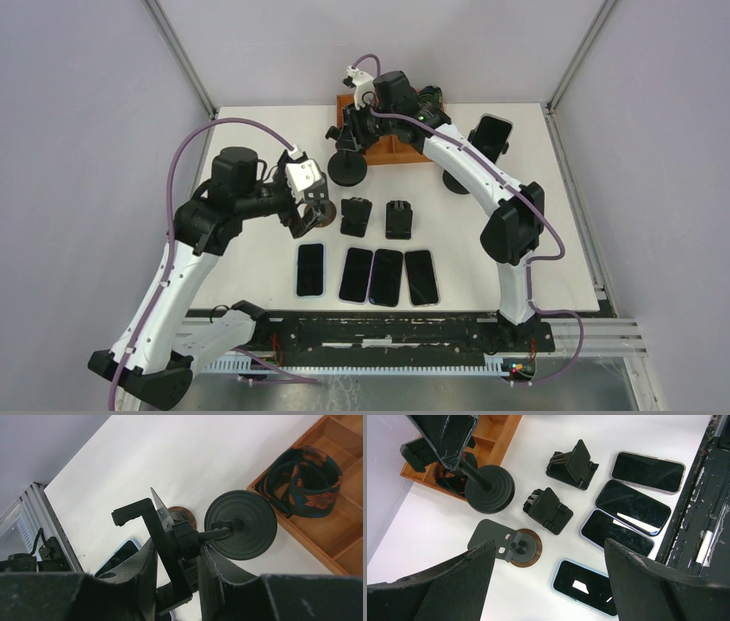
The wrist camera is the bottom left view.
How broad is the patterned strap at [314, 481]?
0.107 meters
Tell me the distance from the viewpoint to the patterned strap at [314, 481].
0.259 meters
